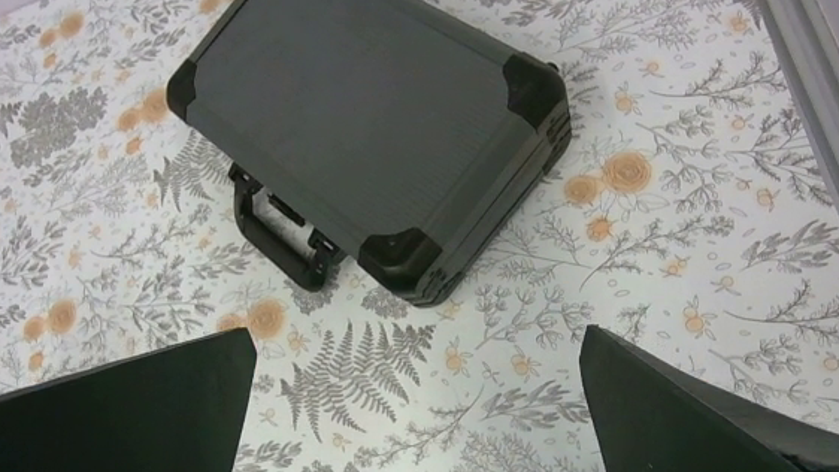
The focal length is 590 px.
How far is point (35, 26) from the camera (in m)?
0.795
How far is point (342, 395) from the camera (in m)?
0.526
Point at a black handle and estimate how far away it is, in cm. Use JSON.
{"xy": [308, 271], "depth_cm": 53.3}
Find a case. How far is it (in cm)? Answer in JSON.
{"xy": [393, 129], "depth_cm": 46.4}
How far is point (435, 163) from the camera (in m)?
0.444
